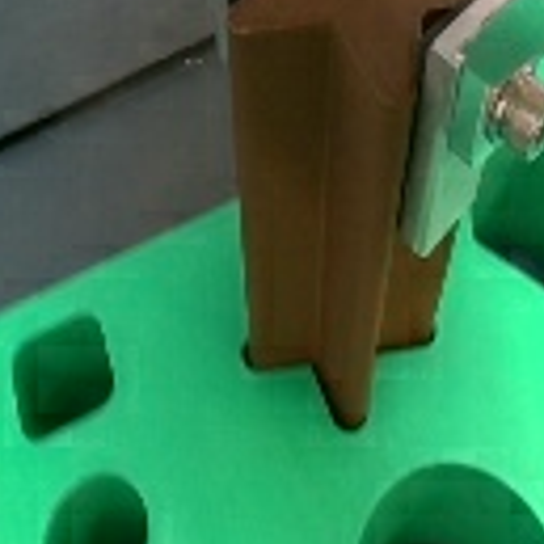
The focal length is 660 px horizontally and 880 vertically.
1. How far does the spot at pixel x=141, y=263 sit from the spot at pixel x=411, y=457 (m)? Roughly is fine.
0.09 m
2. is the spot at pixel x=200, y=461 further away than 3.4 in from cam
yes
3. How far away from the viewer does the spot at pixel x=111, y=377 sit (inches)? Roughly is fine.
8 in
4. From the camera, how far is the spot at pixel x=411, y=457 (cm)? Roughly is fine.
17 cm
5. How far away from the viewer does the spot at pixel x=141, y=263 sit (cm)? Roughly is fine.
20 cm
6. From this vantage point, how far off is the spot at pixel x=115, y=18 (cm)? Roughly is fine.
30 cm
